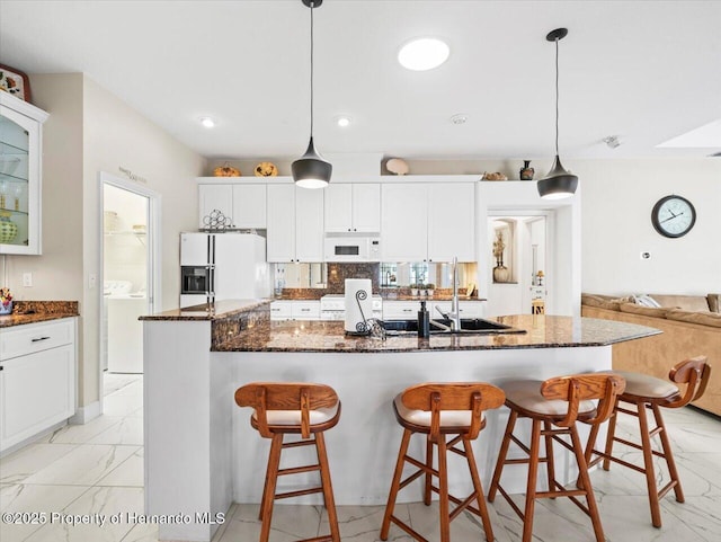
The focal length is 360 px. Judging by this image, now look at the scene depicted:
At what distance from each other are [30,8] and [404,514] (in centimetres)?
354

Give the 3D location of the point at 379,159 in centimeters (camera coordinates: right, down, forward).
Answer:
(24, -144, 465)

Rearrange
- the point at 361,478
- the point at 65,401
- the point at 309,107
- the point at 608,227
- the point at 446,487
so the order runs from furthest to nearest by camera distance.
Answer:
the point at 608,227
the point at 309,107
the point at 65,401
the point at 361,478
the point at 446,487

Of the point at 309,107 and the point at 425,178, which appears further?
the point at 425,178

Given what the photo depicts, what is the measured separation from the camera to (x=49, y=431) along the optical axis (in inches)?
106

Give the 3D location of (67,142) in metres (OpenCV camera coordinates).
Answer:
(-2.31, -1.01, 2.83)

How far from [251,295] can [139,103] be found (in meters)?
2.17

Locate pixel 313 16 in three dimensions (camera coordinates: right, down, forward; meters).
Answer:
(-0.28, -1.51, 2.13)

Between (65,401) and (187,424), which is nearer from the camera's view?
(187,424)

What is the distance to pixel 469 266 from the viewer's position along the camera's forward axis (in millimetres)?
4836

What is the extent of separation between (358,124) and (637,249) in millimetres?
4173

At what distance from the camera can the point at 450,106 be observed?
3.30 metres

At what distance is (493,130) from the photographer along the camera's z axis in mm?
3861

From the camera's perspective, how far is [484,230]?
4.56 m

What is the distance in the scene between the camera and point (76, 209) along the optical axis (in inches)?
111

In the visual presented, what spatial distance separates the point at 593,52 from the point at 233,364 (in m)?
3.07

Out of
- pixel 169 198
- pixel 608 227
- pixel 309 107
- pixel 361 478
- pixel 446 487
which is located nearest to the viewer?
pixel 446 487

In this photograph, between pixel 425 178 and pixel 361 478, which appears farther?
pixel 425 178

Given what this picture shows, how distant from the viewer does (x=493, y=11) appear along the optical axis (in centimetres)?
209

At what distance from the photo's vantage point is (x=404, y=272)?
4.91m

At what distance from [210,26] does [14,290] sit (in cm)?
255

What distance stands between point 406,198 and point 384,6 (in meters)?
2.65

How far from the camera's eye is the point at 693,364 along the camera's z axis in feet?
6.10
